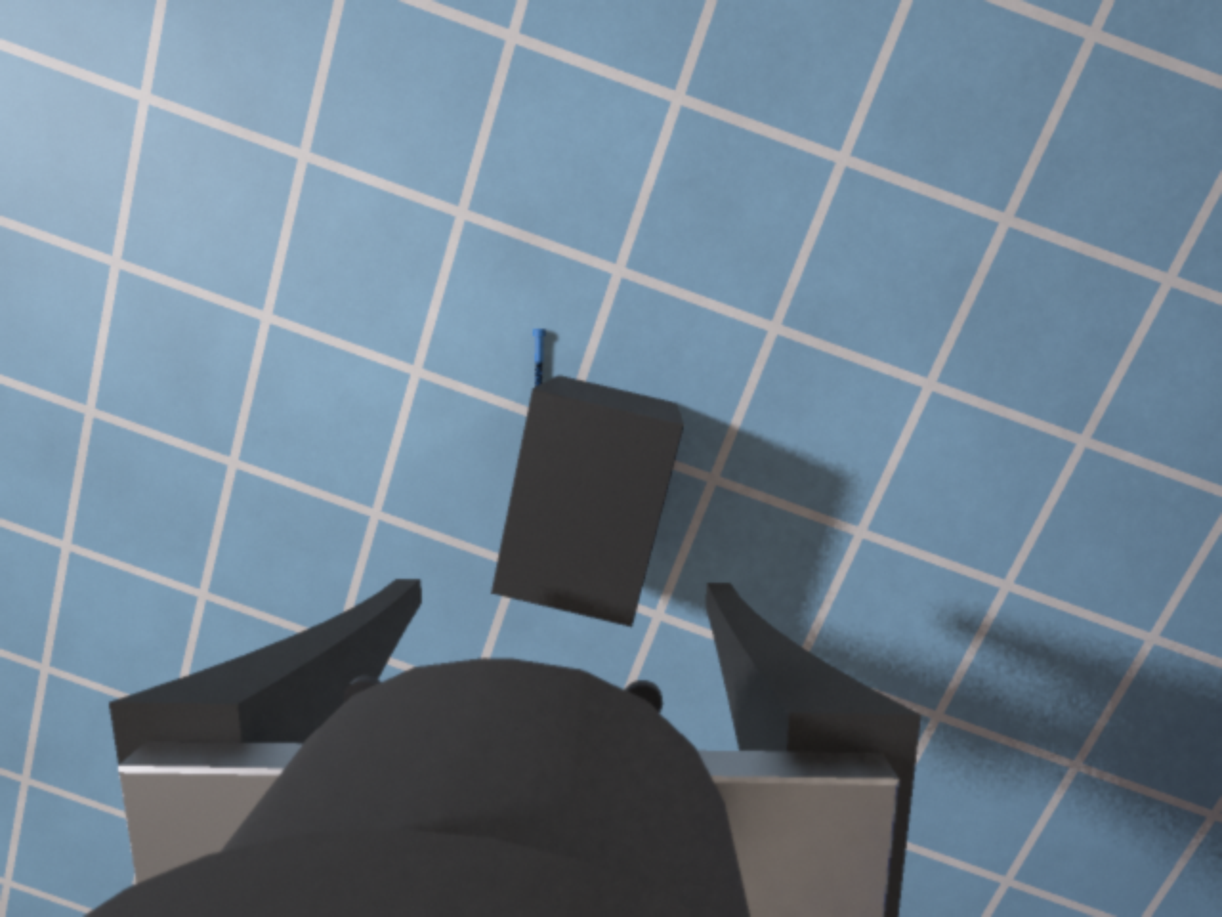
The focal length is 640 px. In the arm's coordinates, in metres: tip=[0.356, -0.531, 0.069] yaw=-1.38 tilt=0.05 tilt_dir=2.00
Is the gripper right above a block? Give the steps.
Block: at (587, 499)
Where the gripper would land: (574, 557)
Error right in the picture ~ 0.003 m
Error up in the picture ~ 0.018 m
Picture right, in the arm's axes = (cos(yaw), sin(yaw)) = (cos(-1.38), sin(-1.38)) = (0.190, -0.982)
Picture up, in the arm's axes = (-sin(yaw), cos(yaw)) = (0.982, 0.190)
Move = error right * picture right + error up * picture up = 0.003 * (0.190, -0.982) + 0.018 * (0.982, 0.190) = (0.018, 0.000) m
Goal = tip + move = (0.356, -0.531) + (0.018, 0.000) = (0.374, -0.531) m
Length of the move = sqrt(0.018**2 + 0.000**2) = 0.018 m
Lined up (within 0.02 m)? 0.018 < 0.02, so yes
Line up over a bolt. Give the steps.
Bolt: at (539, 354)
Where the gripper would land: (574, 557)
Error right in the picture ~ -0.020 m
Error up in the picture ~ 0.057 m
Picture right, in the arm's axes = (cos(yaw), sin(yaw)) = (cos(-1.38), sin(-1.38)) = (0.190, -0.982)
Picture up, in the arm's axes = (-sin(yaw), cos(yaw)) = (0.982, 0.190)
Move = error right * picture right + error up * picture up = -0.020 * (0.190, -0.982) + 0.057 * (0.982, 0.190) = (0.052, 0.030) m
Goal = tip + move = (0.356, -0.531) + (0.052, 0.030) = (0.408, -0.501) m
Length of the move = sqrt(0.052**2 + 0.030**2) = 0.060 m
Lined up already (within 0.02 m)? 0.060 >= 0.02, so no
